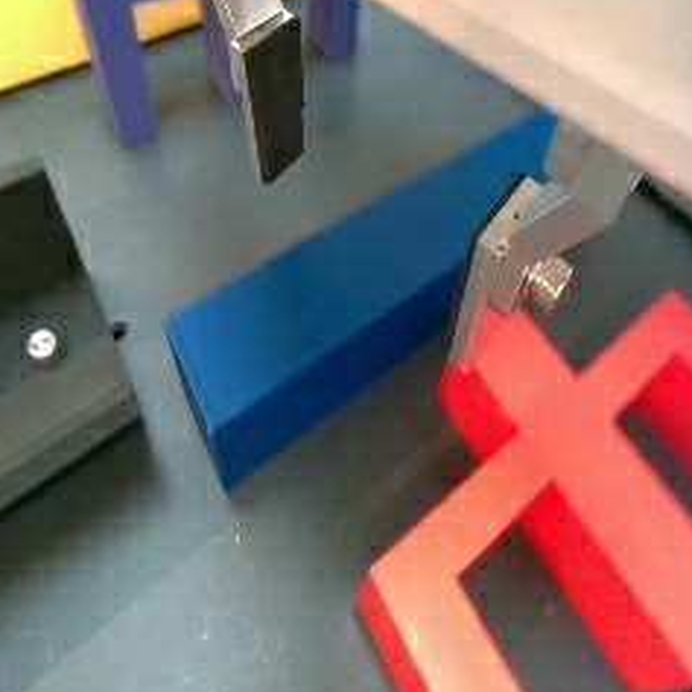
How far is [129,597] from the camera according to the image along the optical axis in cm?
14.7

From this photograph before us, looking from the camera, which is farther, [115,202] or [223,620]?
[115,202]

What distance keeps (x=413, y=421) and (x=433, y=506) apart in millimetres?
27

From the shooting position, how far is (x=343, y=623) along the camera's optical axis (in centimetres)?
15.0

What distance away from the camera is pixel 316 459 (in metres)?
0.174

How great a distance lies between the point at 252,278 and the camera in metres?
0.162

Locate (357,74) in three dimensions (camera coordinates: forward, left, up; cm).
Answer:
(28.9, -0.7, 13.1)

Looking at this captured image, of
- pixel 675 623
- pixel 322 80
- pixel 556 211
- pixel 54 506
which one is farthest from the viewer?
pixel 322 80

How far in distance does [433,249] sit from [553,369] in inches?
2.15

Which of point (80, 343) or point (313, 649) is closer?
point (313, 649)

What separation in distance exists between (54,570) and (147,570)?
30 millimetres

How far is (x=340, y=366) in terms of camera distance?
163mm

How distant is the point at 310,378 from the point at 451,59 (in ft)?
0.764

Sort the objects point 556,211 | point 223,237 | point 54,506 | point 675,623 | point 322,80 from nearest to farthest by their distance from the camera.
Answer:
point 556,211 → point 675,623 → point 54,506 → point 223,237 → point 322,80

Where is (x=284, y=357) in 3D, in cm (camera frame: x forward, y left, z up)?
(14.9, 2.0, -0.3)

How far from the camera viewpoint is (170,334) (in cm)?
14.9

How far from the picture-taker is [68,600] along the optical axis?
0.145m

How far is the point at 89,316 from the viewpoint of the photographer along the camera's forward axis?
0.604 feet

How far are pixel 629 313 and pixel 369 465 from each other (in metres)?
0.144

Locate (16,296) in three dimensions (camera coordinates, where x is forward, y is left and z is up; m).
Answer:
(0.180, 0.133, 0.015)

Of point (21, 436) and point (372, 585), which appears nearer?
point (372, 585)

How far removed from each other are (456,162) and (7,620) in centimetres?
20.9

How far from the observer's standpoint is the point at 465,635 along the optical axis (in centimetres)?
12.4
